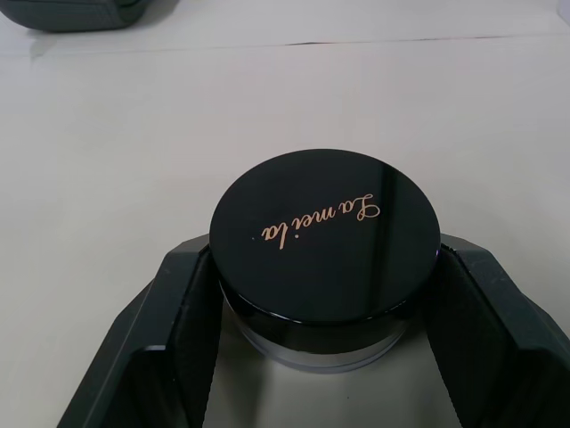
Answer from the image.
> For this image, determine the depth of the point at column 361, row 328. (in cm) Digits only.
6.7
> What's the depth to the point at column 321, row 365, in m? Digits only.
0.082
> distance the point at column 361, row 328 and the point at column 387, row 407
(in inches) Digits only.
1.2
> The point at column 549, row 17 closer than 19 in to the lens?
Yep.
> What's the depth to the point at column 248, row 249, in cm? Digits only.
7.6
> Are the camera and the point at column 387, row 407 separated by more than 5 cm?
Yep.
